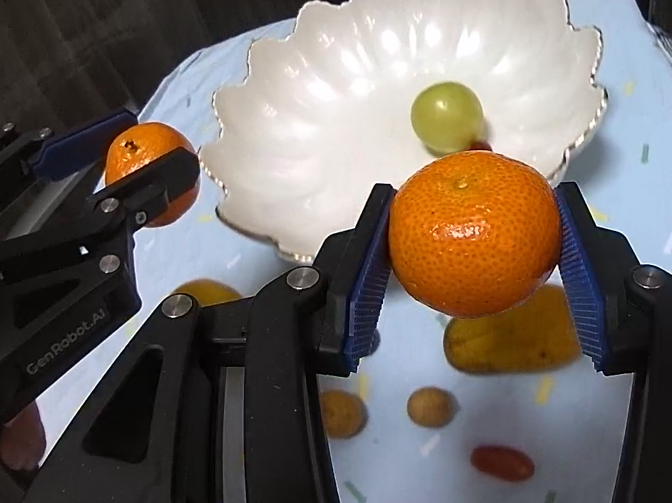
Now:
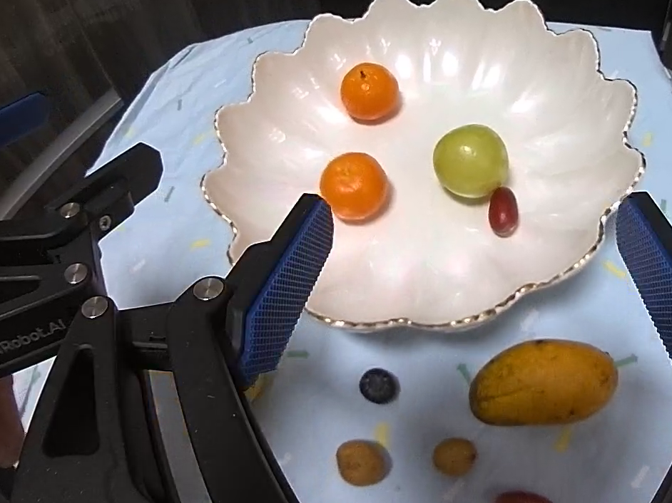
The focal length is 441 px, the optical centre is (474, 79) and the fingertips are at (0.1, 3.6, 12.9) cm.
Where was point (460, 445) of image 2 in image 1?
[434, 394]
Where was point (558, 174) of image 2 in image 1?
[535, 126]
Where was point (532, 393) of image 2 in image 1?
[501, 333]
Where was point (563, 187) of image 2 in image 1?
[538, 137]
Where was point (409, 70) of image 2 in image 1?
[395, 45]
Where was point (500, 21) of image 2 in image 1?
out of view
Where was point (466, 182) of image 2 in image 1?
[440, 134]
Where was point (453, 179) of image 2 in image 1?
[428, 133]
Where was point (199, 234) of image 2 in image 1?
[205, 210]
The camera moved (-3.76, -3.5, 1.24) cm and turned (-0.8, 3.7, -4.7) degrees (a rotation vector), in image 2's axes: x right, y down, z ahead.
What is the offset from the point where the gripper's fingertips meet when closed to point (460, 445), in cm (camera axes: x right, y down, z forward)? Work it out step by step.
In image 1: (434, 394)
Lens distortion: too large to triangulate
Depth ≈ 16.3 cm
Right of the camera ≈ -0.7 cm
Down from the camera ≈ 18.2 cm
Offset = (right, down, depth) - fingertips = (-0.7, 18.2, 16.3) - (0.1, 3.6, 12.9) = (-0.8, 14.6, 3.4) cm
Between the fingers? no
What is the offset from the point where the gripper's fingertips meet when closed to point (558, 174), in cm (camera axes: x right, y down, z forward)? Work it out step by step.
In image 1: (535, 126)
Lens distortion: small
Without the rotation = (535, 126) rotated by (0.8, -3.7, 4.7) degrees = (502, 123)
Shift in x = 502 - 558 = -56 px
Pixels from centre = 502 - 474 = 28 px
Depth = (focal length · move right - pixels from centre · move ahead) / shift = (441 · (-3.76) - 28 · 1.24) / (-56) = (-1658.16 - 34.72) / (-56) = -1692.88 / (-56) = 30.2 cm
Right of the camera ≈ 6.0 cm
Down from the camera ≈ 6.7 cm
Offset = (right, down, depth) - fingertips = (6.0, 6.7, 30.2) - (0.1, 3.6, 12.9) = (5.9, 3.1, 17.3) cm
Between the fingers? no
